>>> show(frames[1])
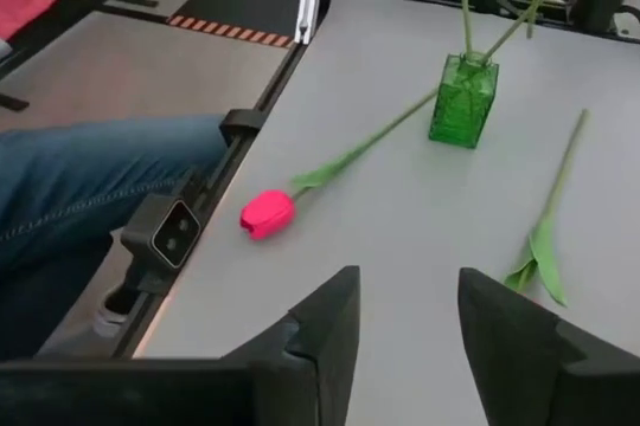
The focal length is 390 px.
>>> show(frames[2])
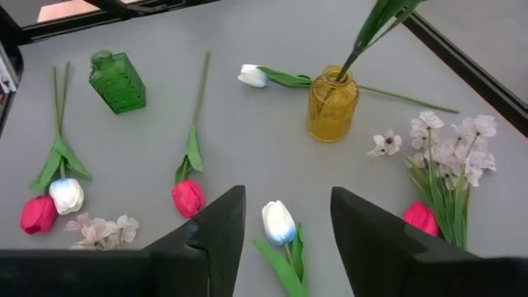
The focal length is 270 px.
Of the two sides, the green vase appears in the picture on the left.
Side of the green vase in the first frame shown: right.
